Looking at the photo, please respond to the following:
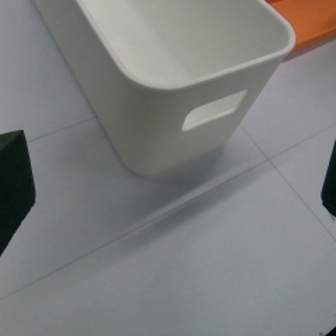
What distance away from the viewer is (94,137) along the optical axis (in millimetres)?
222

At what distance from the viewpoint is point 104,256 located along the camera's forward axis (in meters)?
0.181

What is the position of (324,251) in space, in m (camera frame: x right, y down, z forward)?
(0.103, 0.055, 0.203)

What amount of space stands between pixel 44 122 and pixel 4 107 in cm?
3.3

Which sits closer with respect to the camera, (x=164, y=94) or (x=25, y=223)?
(x=164, y=94)

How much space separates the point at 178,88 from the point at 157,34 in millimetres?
177

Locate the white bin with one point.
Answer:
[170,77]

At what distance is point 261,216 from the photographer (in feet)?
0.685

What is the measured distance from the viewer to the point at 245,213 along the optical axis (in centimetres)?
20.8

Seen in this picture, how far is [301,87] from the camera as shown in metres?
0.278

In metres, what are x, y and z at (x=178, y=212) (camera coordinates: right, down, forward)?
(0.007, 0.029, 0.202)

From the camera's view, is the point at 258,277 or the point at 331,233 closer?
the point at 258,277

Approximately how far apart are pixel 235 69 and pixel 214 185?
0.314 ft

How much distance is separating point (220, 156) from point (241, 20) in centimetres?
9.2

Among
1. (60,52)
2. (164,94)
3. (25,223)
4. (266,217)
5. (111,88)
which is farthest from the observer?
(60,52)

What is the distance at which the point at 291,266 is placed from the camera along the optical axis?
0.195 meters

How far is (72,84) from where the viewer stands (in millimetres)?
244

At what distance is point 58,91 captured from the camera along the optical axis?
0.239m
